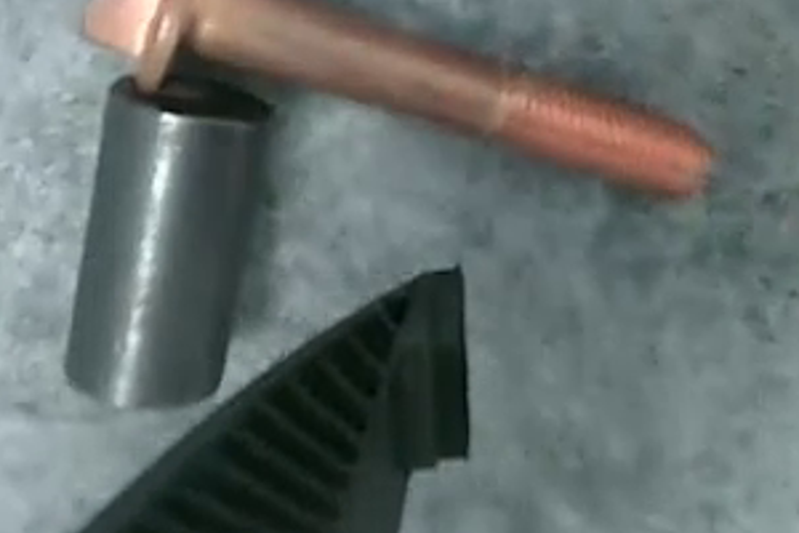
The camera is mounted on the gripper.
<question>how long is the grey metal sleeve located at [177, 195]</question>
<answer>4 cm</answer>
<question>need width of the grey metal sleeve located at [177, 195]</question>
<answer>2 cm</answer>
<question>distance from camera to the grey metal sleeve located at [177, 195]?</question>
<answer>13 cm</answer>
